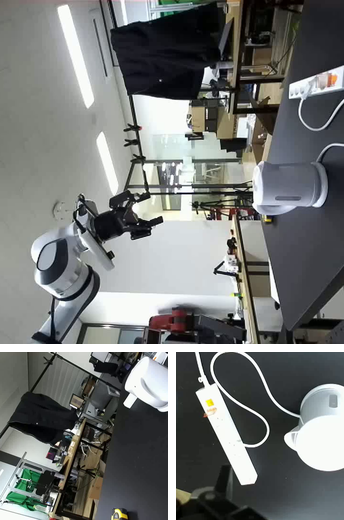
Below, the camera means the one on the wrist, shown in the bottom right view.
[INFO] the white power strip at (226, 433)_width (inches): 2.4
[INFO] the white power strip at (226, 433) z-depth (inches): 27.3
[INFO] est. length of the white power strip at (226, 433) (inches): 13.0
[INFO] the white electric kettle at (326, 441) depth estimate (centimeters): 45.8
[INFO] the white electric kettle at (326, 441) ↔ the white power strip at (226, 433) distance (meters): 0.320
